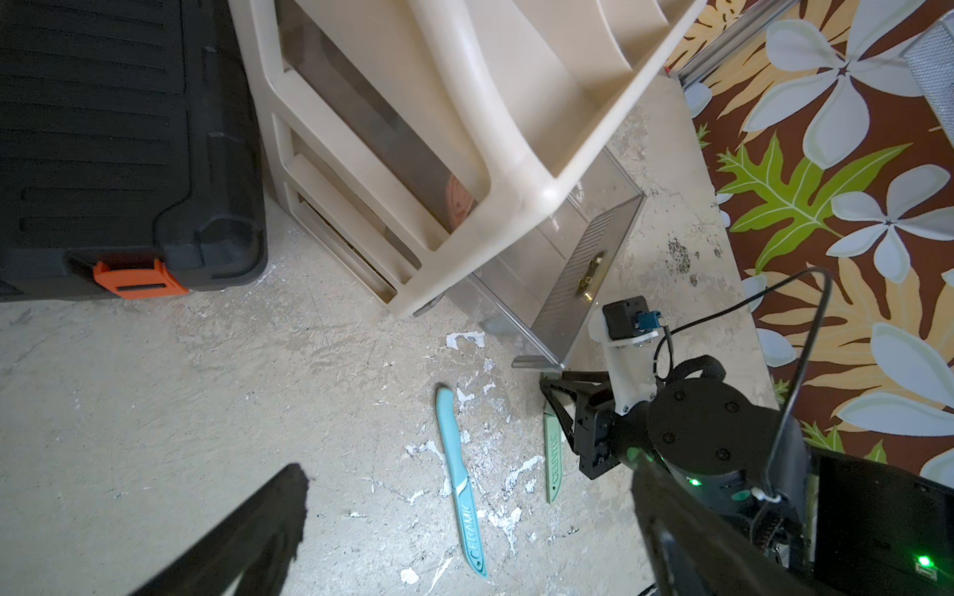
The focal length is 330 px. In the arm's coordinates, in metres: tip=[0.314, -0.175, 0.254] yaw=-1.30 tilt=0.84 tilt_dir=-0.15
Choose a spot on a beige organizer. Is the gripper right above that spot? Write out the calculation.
Beige organizer: at (442, 112)
Going straight down, the gripper lands at: (365, 421)
Error right in the image ≈ -0.011 m (measured parallel to the ground, though from here the point appears right of the landing spot)
Error up in the image ≈ 0.116 m
Image right, in the arm's axes = (cos(yaw), sin(yaw)) = (cos(-1.30), sin(-1.30)) = (0.267, -0.964)
Image up, in the arm's axes = (-sin(yaw), cos(yaw)) = (0.964, 0.267)
Move = error right · image right + error up · image up = -0.011 · (0.267, -0.964) + 0.116 · (0.964, 0.267) = (0.109, 0.042) m
New position = tip + move = (0.314, -0.175) + (0.109, 0.042) = (0.423, -0.133) m
Length of the move = √(0.109² + 0.042²) = 0.117 m
Lined up (within 0.02 m)? 0.117 ≥ 0.02, so no
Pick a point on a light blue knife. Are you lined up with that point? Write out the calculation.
Light blue knife: at (468, 526)
Going straight down, the gripper lands at: (365, 421)
Error right in the image ≈ 0.103 m
Error up in the image ≈ -0.093 m
Image right, in the arm's axes = (cos(yaw), sin(yaw)) = (cos(-1.30), sin(-1.30)) = (0.267, -0.964)
Image up, in the arm's axes = (-sin(yaw), cos(yaw)) = (0.964, 0.267)
Move = error right · image right + error up · image up = 0.103 · (0.267, -0.964) + (-0.093) · (0.964, 0.267) = (-0.062, -0.124) m
New position = tip + move = (0.314, -0.175) + (-0.062, -0.124) = (0.252, -0.299) m
Length of the move = √((-0.062)² + (-0.124)²) = 0.139 m
Lined up (within 0.02 m)? 0.139 ≥ 0.02, so no
